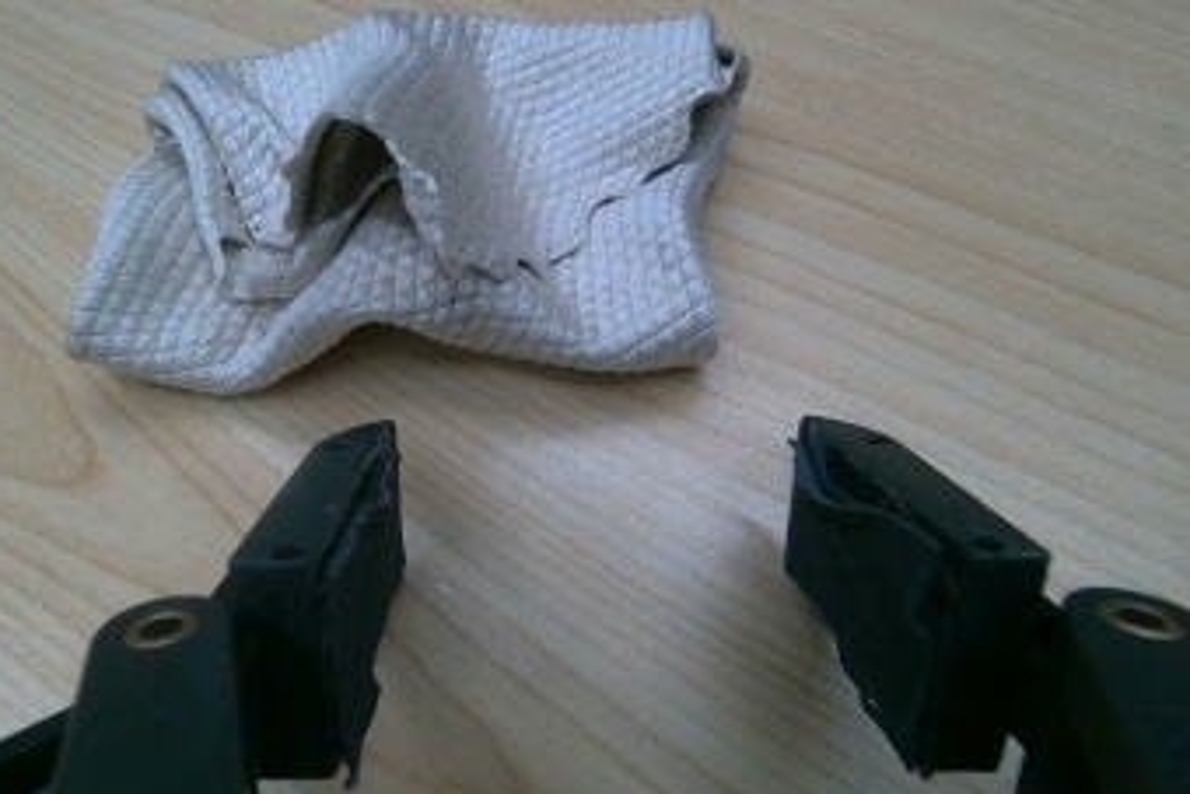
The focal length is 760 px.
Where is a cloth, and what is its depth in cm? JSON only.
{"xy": [418, 194], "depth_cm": 8.8}
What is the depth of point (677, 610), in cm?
10.4
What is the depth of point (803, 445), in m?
0.092
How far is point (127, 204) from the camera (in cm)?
12.3
